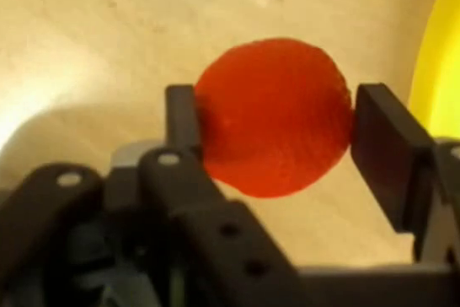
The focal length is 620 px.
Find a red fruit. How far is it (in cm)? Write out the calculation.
Location: (272, 93)
Opposite edges: (266, 39), (285, 194)
Span in the image = sqrt((285 - 266)^2 + (194 - 39)^2) = 156 px
Physical span ≈ 4.4 cm
Distance = focal length * physical span / span in the image = 620 * 4.4 / 156 = 17.5 cm
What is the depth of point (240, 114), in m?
0.165
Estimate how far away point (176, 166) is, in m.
0.125
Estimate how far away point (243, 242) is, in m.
0.094
